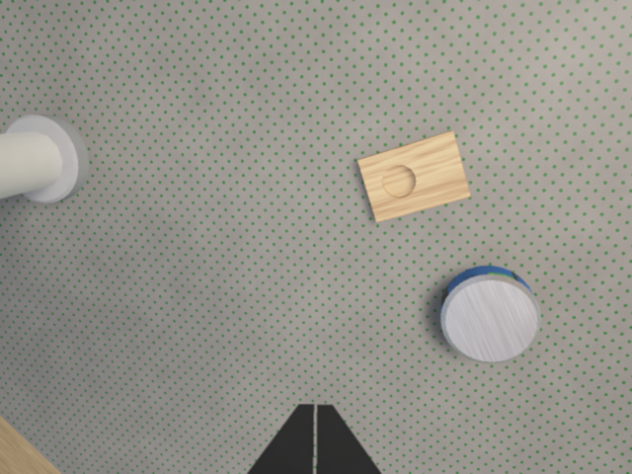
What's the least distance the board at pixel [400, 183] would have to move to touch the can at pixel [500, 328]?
6.6 centimeters

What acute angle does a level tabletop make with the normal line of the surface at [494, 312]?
90 degrees

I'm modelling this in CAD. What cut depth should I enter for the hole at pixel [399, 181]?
0.8 centimeters

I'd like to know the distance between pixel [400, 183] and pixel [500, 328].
15.6 centimeters

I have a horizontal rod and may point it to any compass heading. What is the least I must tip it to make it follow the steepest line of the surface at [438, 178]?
0 degrees

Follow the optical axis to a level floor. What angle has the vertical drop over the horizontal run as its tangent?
71 degrees

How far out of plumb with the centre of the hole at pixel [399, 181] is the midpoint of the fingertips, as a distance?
1.5 centimeters

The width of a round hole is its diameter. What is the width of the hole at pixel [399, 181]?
3.0 centimeters

